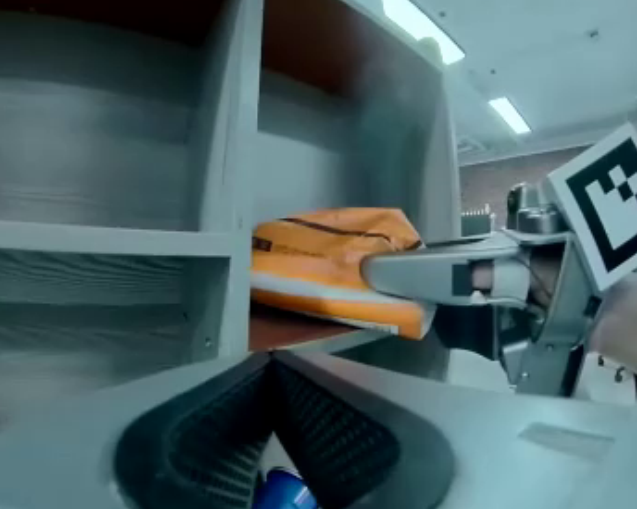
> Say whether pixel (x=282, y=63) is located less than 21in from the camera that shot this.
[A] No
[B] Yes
B
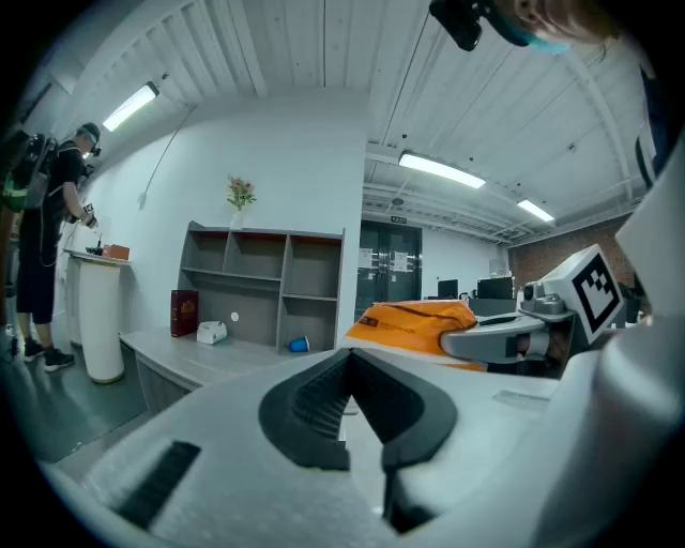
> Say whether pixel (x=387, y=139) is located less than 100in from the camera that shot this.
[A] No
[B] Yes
B
